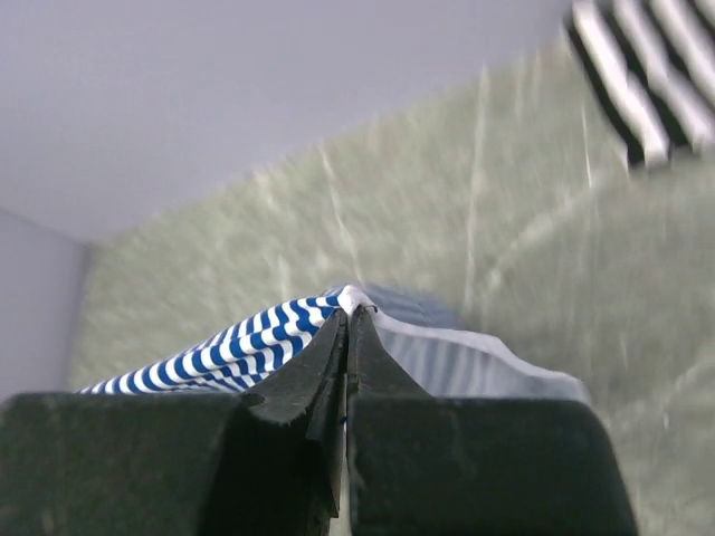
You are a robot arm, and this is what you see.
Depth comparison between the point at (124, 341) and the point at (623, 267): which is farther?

point at (124, 341)

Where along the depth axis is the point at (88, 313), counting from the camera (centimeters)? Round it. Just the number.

78

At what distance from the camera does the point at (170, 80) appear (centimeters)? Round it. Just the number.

54

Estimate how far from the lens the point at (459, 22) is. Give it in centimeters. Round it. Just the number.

49

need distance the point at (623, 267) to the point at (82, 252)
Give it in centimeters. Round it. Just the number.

95

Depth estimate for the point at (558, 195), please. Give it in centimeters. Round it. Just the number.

45

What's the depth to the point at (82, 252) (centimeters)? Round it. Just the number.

89

